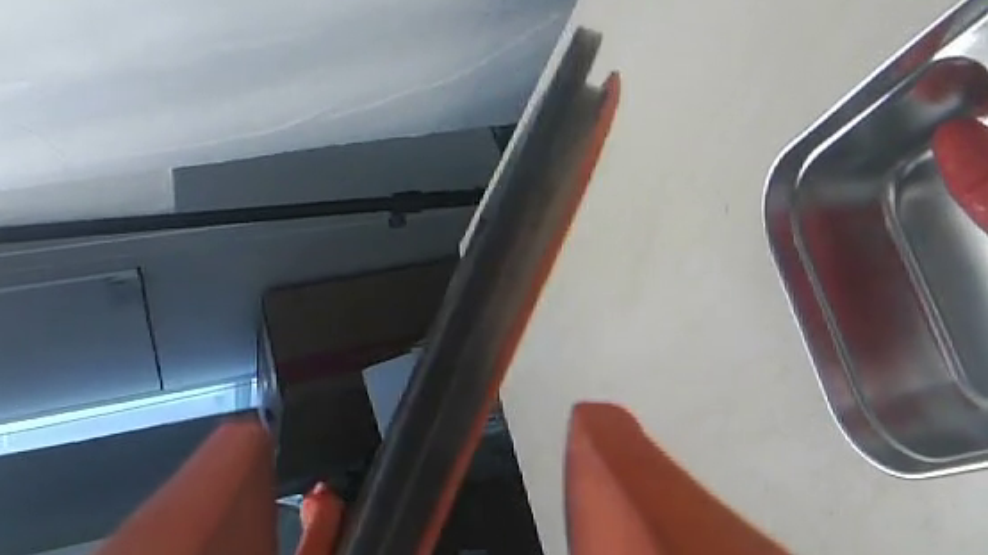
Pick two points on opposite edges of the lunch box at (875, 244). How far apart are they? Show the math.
Actual size ≈ 16.1 cm
Edges: (875, 72), (875, 466)
Size in pixels = 466 − 72 = 394 px
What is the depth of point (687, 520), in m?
0.09
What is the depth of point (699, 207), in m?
0.57
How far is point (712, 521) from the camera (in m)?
0.09
